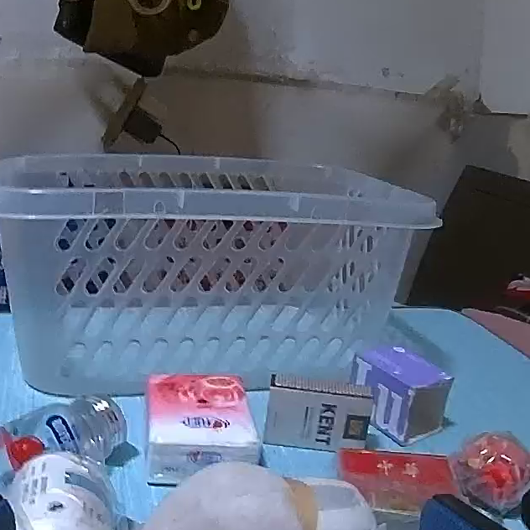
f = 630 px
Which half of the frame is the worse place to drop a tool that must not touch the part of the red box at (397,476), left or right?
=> right
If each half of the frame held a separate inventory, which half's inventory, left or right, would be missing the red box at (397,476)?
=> left
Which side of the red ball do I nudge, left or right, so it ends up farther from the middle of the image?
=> left
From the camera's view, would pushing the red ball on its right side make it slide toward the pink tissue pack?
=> yes
